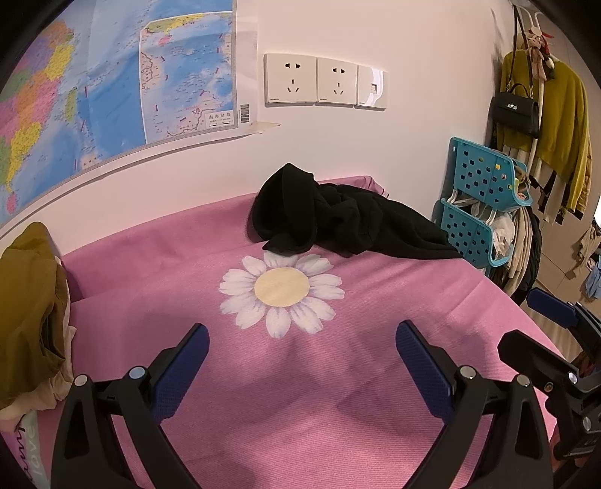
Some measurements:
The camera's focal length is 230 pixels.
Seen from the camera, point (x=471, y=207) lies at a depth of 56.8 centimeters.
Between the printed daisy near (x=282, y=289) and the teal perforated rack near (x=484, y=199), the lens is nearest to the printed daisy.
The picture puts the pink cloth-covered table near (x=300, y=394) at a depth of 17.6 centimeters.
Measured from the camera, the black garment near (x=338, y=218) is 28.9 centimeters away.
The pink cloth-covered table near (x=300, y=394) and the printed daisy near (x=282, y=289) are 13.3 centimeters apart.
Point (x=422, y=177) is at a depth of 55.8 centimeters.
